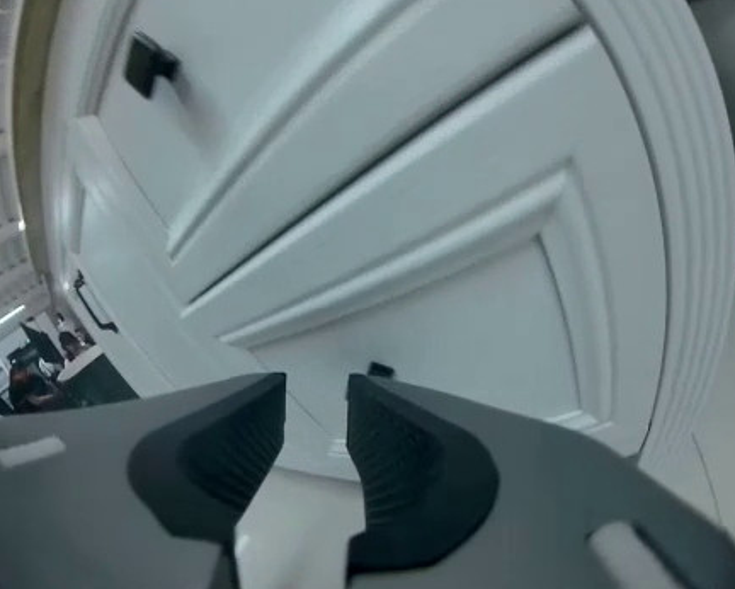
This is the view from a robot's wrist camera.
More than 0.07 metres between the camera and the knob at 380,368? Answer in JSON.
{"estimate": true}

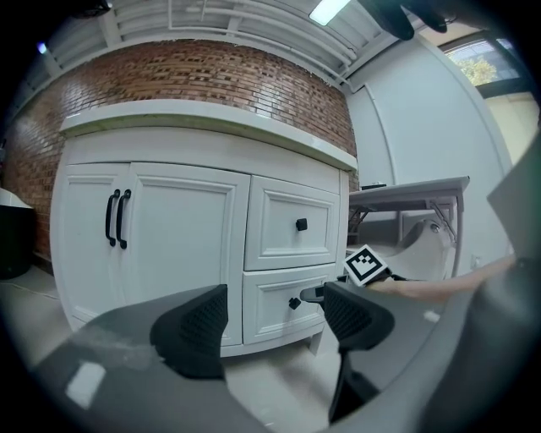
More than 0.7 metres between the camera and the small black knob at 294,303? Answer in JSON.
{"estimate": false}

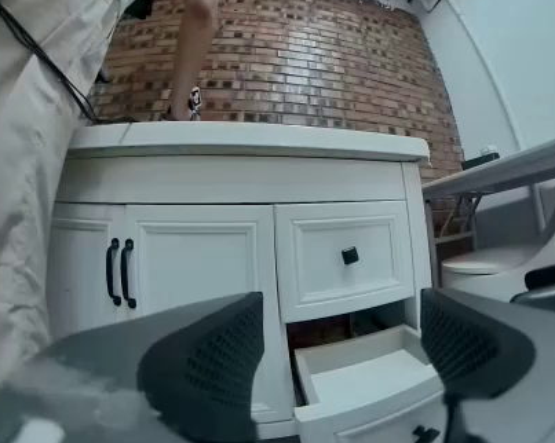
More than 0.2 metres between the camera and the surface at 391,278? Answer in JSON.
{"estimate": true}

